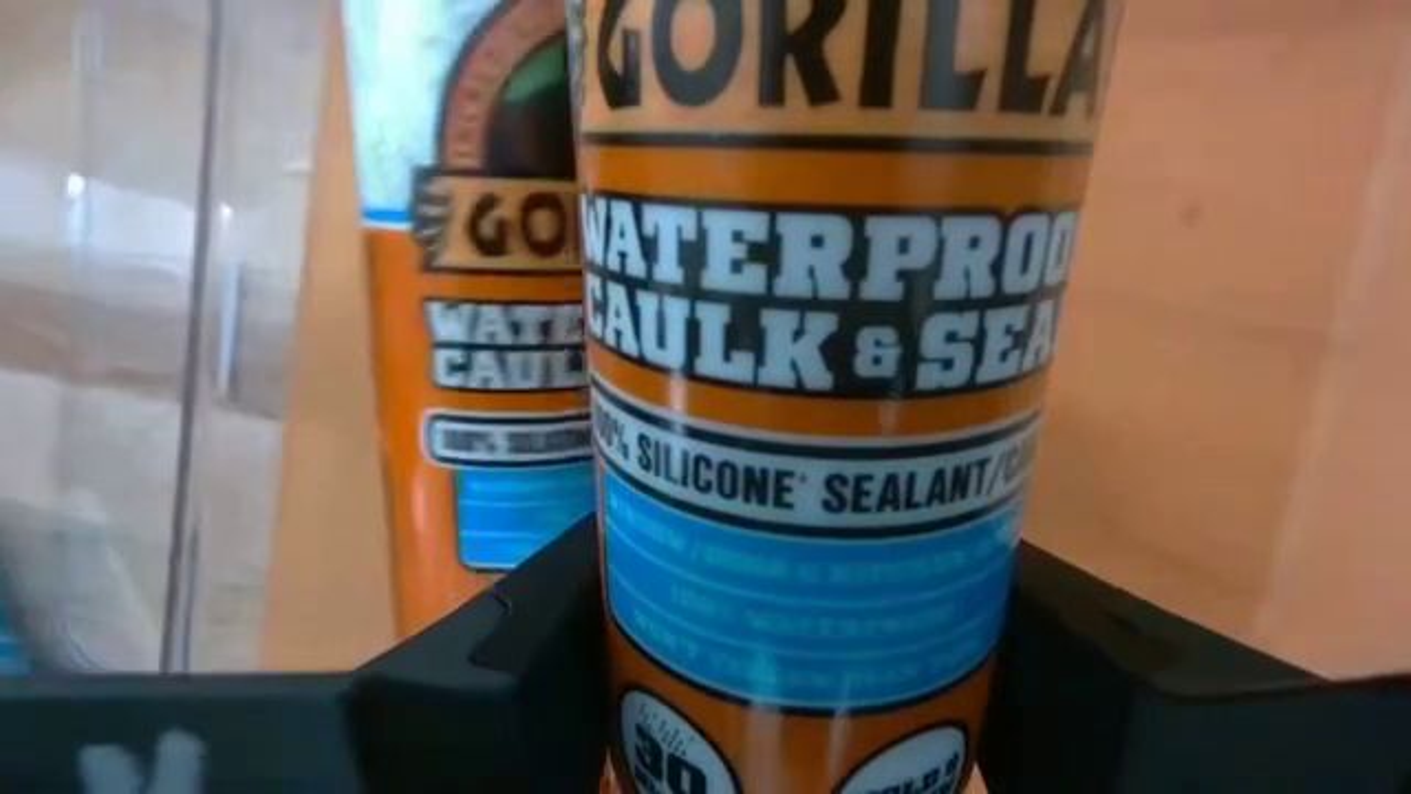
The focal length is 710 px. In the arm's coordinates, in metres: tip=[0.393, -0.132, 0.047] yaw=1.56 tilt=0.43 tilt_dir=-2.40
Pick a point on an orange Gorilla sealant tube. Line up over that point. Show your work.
Orange Gorilla sealant tube: pixel (834, 144)
Going straight down, the gripper lands at: (774, 512)
Error right in the picture ≈ 0.015 m
Error up in the picture ≈ 0.039 m
Picture right, in the arm's axes = (cos(yaw), sin(yaw)) = (cos(1.56), sin(1.56)) = (0.011, 1.000)
Picture up, in the arm's axes = (-sin(yaw), cos(yaw)) = (-1.000, 0.011)
Move = error right · picture right + error up · picture up = 0.015 · (0.011, 1.000) + 0.039 · (-1.000, 0.011) = (-0.039, 0.015) m
New position = tip + move = (0.393, -0.132) + (-0.039, 0.015) = (0.354, -0.117) m
Length of the move = √((-0.039)² + 0.015²) = 0.042 m
Lined up before the move (within 0.02 m)? 0.042 ≥ 0.02, so no
